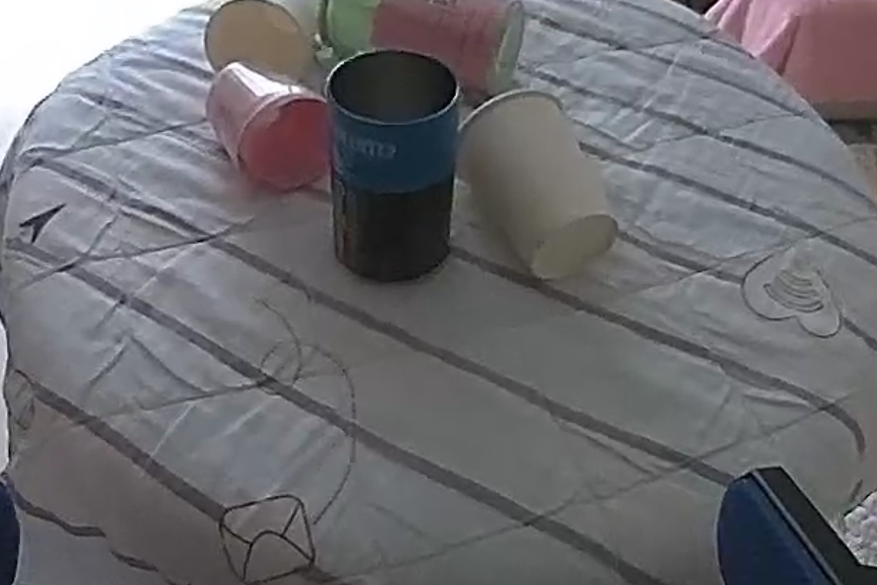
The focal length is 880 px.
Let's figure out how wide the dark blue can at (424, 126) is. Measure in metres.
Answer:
Approx. 0.060 metres
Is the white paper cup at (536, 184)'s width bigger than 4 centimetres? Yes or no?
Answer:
Yes
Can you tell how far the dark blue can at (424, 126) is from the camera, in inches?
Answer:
Approx. 16.0 inches
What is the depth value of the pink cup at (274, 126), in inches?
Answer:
Approx. 19.9 inches
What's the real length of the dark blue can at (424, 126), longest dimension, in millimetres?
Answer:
Approx. 120 millimetres
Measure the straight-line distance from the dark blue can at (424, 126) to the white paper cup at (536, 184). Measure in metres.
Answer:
Approx. 0.085 metres
